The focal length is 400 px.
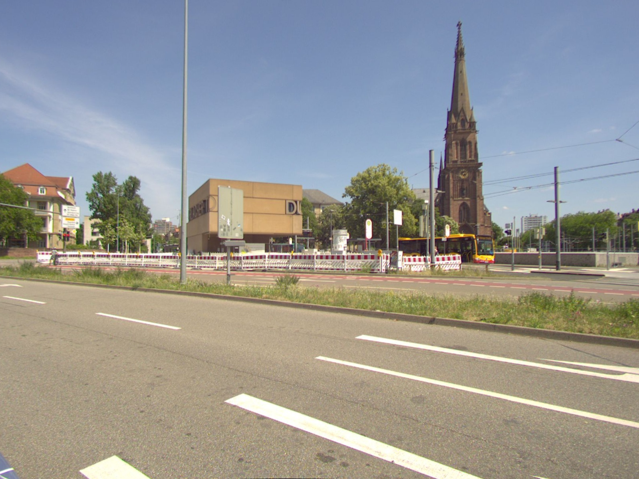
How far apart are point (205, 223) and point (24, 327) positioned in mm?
29627

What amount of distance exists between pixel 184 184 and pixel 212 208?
21.6 m

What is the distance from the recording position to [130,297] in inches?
461

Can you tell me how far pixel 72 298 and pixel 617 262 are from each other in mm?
46249

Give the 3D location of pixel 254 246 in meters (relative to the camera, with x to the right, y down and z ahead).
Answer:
(-6.17, 0.61, 37.29)

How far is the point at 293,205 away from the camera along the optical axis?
38497mm

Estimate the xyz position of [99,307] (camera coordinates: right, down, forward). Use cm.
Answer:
(-550, 166, 955)

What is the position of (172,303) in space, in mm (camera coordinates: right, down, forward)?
(-3874, 1625, 10225)

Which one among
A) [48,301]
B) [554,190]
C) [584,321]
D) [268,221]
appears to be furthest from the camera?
[268,221]

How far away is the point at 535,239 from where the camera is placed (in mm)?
32358

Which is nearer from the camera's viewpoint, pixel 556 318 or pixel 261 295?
pixel 556 318

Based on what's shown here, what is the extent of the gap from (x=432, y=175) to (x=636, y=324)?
1792 centimetres

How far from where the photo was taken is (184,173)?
1390cm

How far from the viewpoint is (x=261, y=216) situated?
121 ft

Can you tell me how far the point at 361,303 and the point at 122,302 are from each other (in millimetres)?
6423

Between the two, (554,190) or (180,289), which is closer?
(180,289)

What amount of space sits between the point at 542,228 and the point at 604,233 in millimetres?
8071

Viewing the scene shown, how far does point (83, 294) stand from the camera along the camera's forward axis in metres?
12.4

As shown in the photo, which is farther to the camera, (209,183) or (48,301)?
(209,183)

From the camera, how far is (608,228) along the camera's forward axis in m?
35.9

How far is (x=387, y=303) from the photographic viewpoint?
8.80 m

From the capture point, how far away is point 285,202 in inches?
1501

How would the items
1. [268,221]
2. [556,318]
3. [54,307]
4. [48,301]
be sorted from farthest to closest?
[268,221], [48,301], [54,307], [556,318]
